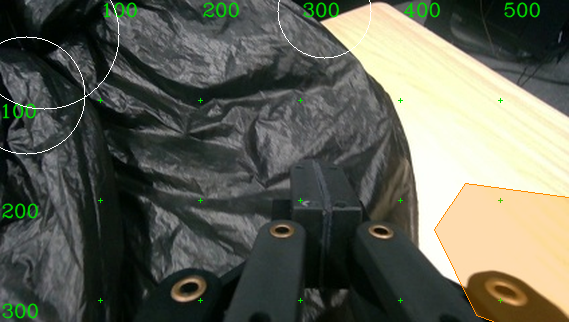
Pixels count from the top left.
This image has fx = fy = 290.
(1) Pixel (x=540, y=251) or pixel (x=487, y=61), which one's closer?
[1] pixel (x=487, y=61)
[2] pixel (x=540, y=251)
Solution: 2
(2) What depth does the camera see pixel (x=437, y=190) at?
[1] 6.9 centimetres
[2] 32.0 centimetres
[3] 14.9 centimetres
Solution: 2
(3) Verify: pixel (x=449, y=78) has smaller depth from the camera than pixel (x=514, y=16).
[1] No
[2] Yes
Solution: 2
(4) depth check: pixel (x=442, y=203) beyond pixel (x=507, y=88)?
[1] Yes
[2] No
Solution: 2
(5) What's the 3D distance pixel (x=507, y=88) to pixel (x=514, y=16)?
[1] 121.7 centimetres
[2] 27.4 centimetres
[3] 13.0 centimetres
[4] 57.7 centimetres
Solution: 1
